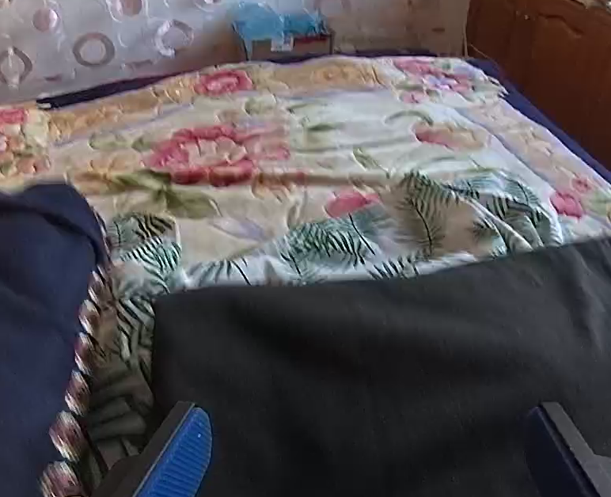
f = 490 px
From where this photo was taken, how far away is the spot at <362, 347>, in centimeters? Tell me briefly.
The camera sees the spot at <362, 347> at a depth of 18.5 cm.
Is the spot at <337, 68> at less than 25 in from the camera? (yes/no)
no
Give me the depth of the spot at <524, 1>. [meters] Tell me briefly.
In this image, the depth of the spot at <524, 1> is roughly 1.576 m.
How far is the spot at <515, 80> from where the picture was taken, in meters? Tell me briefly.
The range from the camera to the spot at <515, 80> is 1.737 m.
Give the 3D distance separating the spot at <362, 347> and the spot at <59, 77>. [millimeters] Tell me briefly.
The spot at <59, 77> lies at a distance from the spot at <362, 347> of about 1811 mm.
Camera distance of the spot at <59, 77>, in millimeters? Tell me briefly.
The z-distance from the camera to the spot at <59, 77> is 1575 mm.
